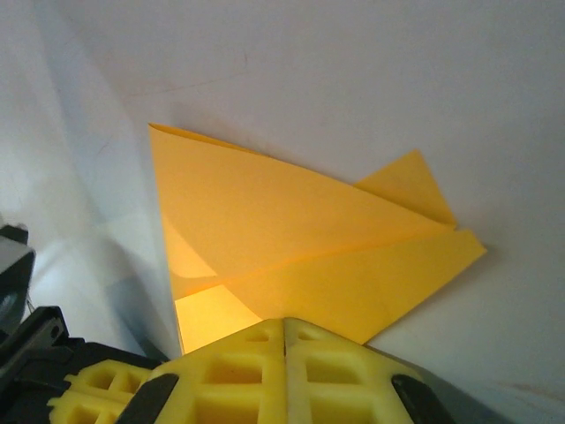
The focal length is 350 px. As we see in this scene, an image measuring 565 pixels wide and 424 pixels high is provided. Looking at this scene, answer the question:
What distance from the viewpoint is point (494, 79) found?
47mm

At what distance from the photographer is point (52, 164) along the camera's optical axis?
21.9cm

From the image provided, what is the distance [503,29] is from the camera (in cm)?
4.5

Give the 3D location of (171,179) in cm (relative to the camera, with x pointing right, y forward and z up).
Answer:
(-3.4, 10.8, 1.0)

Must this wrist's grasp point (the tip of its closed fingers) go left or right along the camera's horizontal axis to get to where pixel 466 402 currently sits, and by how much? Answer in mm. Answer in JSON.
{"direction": "right", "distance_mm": 33}

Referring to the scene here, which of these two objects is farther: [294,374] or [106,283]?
[106,283]

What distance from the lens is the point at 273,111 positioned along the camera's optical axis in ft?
0.25

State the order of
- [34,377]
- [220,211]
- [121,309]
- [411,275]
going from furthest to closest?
[121,309] > [34,377] > [220,211] > [411,275]

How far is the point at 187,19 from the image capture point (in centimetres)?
8.8

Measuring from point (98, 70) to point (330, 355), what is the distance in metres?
0.13

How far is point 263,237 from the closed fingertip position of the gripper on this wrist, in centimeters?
2.8

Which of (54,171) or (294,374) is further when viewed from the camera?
(54,171)

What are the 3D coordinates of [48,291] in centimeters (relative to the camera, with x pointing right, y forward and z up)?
(-25.2, 37.3, -8.6)

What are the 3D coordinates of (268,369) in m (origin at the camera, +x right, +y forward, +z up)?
(-0.002, 0.066, -0.030)

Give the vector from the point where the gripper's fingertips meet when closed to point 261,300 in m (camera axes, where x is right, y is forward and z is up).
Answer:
(-0.007, 0.004, 0.009)

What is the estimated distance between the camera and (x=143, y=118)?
0.12m

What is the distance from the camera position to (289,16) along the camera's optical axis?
6.7 centimetres

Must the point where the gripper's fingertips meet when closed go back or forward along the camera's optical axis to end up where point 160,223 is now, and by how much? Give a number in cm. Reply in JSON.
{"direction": "forward", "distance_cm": 3.7}

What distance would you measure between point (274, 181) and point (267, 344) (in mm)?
36

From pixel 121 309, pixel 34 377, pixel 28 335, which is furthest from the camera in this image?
pixel 121 309

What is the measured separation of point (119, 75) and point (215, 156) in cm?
6.1

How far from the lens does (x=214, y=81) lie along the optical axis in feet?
0.29

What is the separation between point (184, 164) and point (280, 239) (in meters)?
0.04

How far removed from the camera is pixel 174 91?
0.10 meters

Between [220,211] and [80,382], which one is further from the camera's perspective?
[80,382]

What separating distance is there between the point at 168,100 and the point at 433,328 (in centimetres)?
9.2

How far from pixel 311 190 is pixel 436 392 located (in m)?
0.05
